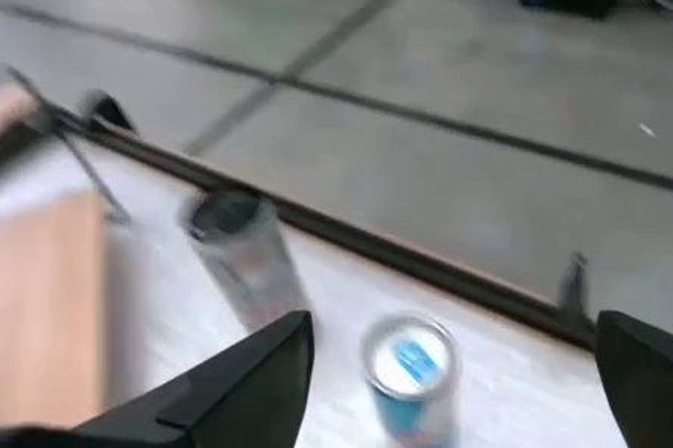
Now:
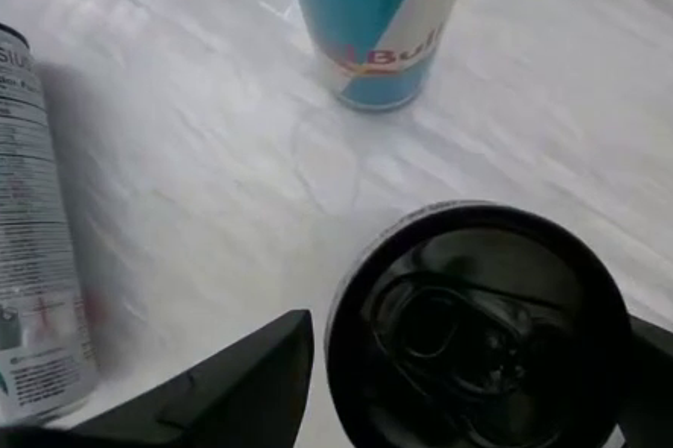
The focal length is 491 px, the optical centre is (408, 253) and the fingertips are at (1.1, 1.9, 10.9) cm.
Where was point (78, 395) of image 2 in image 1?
out of view
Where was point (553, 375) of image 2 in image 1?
out of view
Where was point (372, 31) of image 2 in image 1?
[414, 423]
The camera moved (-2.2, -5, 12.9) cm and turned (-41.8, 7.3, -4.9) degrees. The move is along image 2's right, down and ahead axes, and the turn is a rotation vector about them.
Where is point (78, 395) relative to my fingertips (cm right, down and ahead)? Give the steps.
Match in image 1: out of view, so can't triangulate
Depth: about 19.7 cm
Right of the camera: about -13.4 cm
Down from the camera: about 5.8 cm
From the fingertips = (right, down, depth) - fingertips = (-13.4, 5.8, 19.7) - (1.1, 1.9, 10.9) = (-14.5, 3.9, 8.8) cm
If I closed now, would that point be between the fingertips? no
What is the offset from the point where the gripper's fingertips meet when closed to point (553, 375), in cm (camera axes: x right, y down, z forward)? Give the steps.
Match in image 1: out of view, so can't triangulate
Depth: about 9.3 cm
Right of the camera = (x - centre x) * depth / focal length = (553 - 408) * 9.3 / 491 = 2.7 cm
Down from the camera = (y - centre y) * depth / focal length = (375 - 253) * 9.3 / 491 = 2.3 cm
From the fingertips = (right, down, depth) - fingertips = (2.7, 2.3, 9.3) - (1.1, 1.9, 10.9) = (1.6, 0.4, -1.6) cm
If I closed now, would that point be between the fingertips? yes
